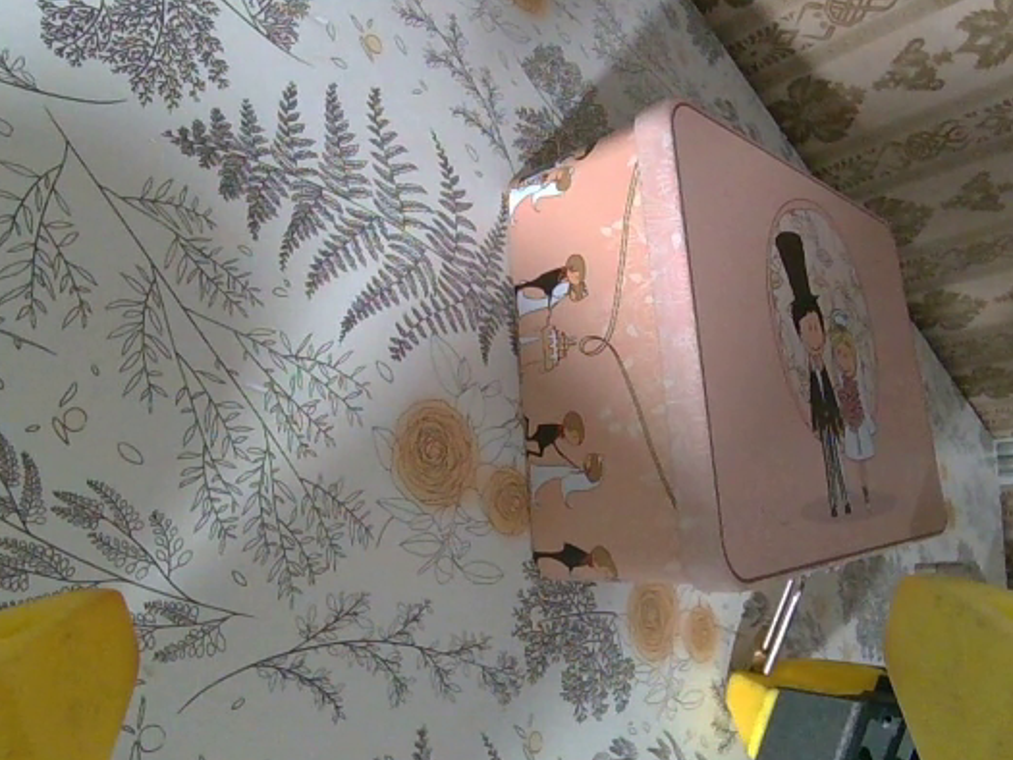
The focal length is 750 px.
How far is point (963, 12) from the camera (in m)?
0.482
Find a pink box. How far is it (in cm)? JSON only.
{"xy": [701, 286], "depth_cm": 26.4}
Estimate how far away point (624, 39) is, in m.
0.431
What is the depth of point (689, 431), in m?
0.252
